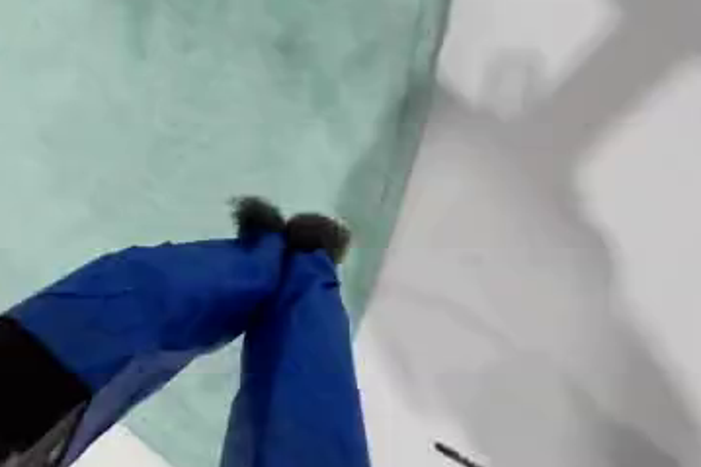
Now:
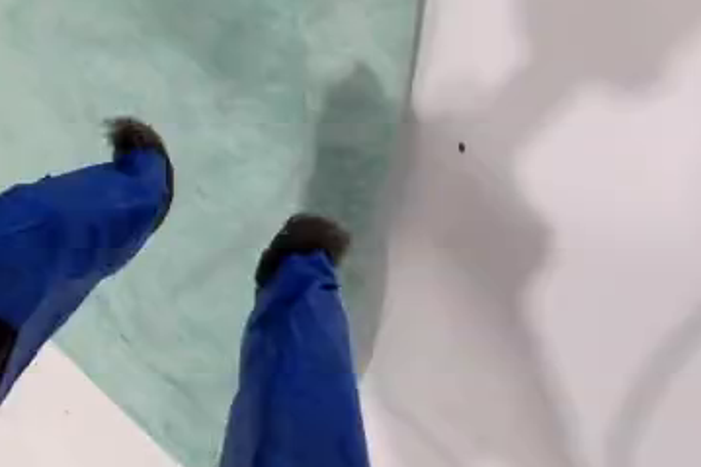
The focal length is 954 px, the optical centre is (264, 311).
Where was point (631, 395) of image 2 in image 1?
[599, 145]
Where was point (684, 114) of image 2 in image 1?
out of view
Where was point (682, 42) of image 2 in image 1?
out of view
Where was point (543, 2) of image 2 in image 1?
out of view
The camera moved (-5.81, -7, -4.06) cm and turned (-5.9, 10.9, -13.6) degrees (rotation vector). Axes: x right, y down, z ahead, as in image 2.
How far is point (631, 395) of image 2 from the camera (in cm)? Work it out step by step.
In image 1: (599, 145)
Lens distortion: small
Without the rotation = (599, 145) rotated by (5.9, -10.9, 13.6) degrees = (451, 114)
Parallax in y = 114 - 395 = -281 px
Pixels from centre = 114 - 311 = -197 px
Depth = (focal length · move down - pixels from centre · move ahead) / parallax = (954 · (-7) - (-197) · (-4.06)) / (-281) = (-6678 - 799.82) / (-281) = -7477.82 / (-281) = 26.6 cm
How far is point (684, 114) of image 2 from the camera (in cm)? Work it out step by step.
In image 1: out of view, so can't triangulate
Depth by eye ≈ 24.5 cm
